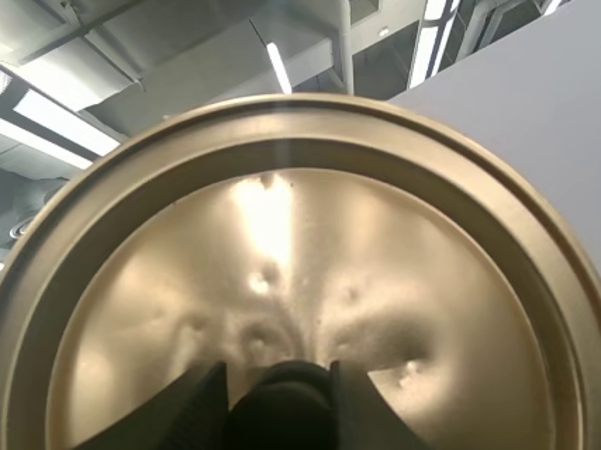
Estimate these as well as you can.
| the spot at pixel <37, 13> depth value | 1838 mm |
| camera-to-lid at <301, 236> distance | 148 mm |
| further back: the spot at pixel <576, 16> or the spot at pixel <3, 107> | The spot at pixel <3, 107> |
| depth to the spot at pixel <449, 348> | 140 mm |
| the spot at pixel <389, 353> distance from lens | 141 mm |
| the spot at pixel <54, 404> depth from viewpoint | 148 mm |
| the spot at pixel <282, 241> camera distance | 148 mm |
